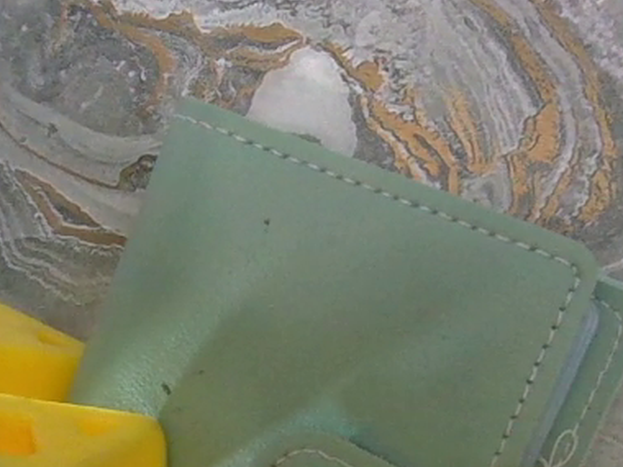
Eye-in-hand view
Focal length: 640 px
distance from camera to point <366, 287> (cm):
9.4
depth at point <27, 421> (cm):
8.8
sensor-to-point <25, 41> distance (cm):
13.4
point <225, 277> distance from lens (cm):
10.0
